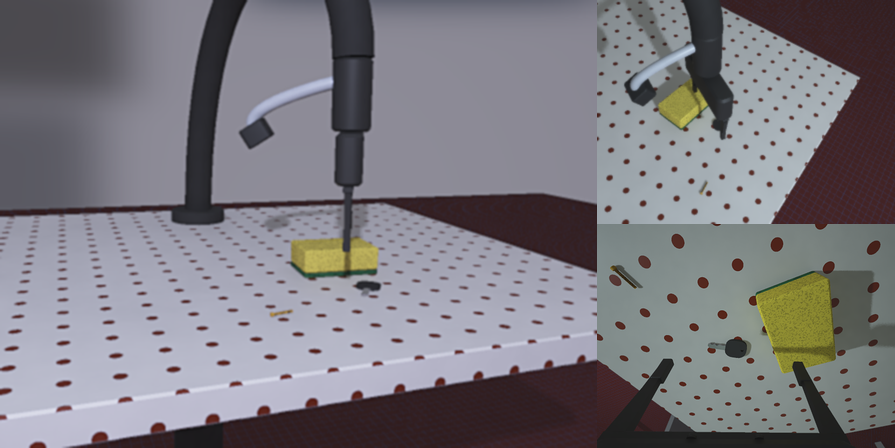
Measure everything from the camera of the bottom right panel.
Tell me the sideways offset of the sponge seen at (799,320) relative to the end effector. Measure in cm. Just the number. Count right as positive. 6.0
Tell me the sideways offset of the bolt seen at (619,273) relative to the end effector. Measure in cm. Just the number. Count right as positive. -10.9
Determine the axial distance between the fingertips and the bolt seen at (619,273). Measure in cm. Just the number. 5.1
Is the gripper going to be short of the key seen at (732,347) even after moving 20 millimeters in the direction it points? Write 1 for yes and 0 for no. 1
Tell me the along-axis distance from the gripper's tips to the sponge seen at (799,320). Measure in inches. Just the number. 0.8
